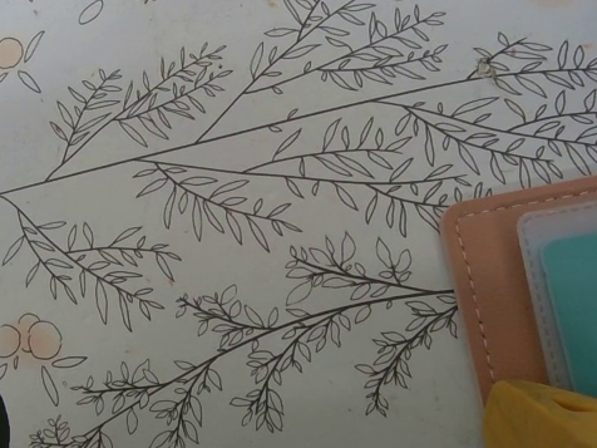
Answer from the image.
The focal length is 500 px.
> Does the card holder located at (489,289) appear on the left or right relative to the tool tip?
I'd say right.
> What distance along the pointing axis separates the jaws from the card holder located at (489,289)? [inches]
Close to 0.6 in.
